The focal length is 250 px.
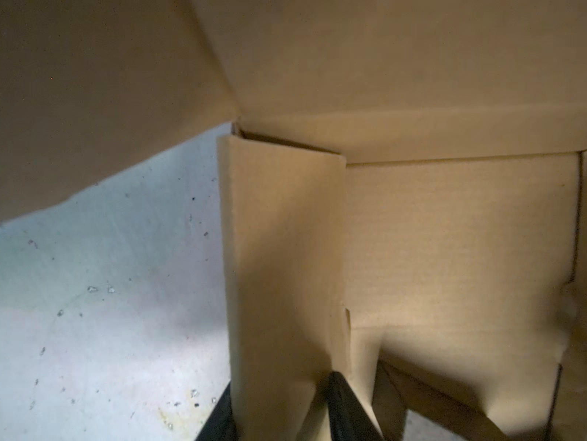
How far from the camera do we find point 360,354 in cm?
11.6

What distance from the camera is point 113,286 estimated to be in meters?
0.117

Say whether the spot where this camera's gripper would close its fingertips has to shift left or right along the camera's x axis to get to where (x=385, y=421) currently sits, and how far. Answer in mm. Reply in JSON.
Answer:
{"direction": "right", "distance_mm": 44}

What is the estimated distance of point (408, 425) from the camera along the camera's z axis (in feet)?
0.296

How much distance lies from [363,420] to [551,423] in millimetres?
130

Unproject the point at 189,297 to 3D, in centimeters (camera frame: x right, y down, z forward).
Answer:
(-5.2, 3.6, 11.7)

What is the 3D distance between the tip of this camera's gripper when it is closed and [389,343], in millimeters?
57

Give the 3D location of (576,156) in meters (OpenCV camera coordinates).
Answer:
(0.120, -0.025, 0.111)

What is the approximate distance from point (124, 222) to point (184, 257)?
32mm

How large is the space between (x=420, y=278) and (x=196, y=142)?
0.388 ft

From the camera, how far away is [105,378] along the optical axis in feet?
0.393

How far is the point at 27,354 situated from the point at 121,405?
55 millimetres

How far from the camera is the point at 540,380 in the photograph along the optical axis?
119 millimetres

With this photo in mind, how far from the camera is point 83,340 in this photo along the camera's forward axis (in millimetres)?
119

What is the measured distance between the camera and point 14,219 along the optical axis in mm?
115

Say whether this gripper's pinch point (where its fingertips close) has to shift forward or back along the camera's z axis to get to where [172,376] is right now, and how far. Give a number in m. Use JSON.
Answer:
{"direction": "forward", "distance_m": 0.030}

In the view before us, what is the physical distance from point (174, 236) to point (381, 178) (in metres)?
0.098

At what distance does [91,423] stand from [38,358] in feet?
0.141

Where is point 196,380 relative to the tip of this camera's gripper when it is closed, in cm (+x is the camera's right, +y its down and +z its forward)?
(-4.6, 1.9, 3.1)

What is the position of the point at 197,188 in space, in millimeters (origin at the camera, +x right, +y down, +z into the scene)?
(-45, -13, 114)

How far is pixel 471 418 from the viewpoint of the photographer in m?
0.109

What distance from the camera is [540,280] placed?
0.116m
